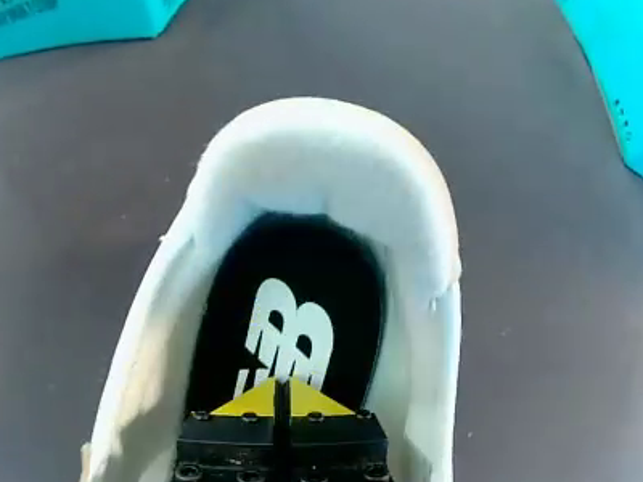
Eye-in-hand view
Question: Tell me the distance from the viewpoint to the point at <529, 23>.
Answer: 25.5 cm

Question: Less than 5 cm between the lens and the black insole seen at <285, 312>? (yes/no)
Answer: No

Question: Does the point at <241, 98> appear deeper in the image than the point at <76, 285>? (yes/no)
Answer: Yes

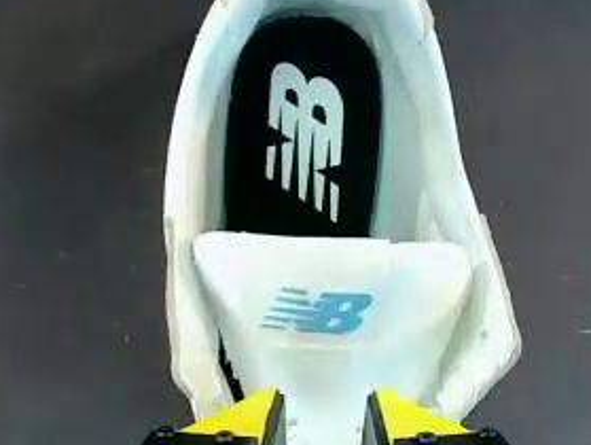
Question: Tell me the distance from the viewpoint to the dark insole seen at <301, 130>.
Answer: 16.5 cm

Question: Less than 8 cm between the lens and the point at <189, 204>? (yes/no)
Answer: No

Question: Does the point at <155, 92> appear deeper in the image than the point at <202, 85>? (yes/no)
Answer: Yes

